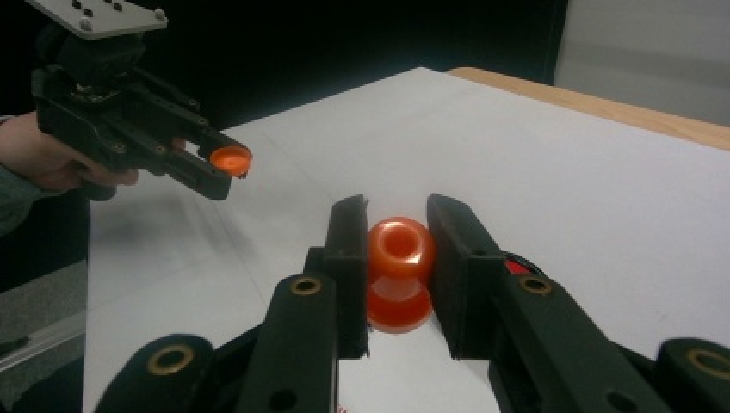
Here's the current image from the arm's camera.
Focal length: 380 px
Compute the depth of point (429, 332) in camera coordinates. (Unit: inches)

Approximately 8.4 in.

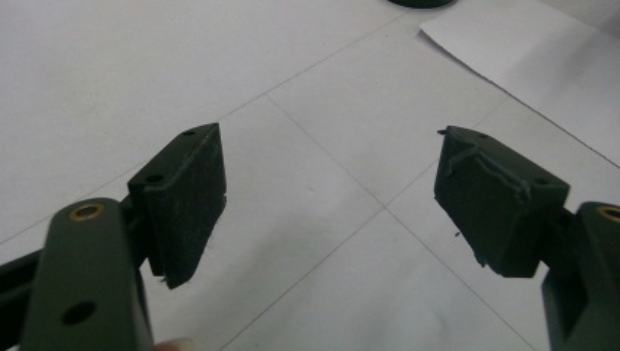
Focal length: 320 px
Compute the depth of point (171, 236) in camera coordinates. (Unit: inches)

Approximately 2.8 in.

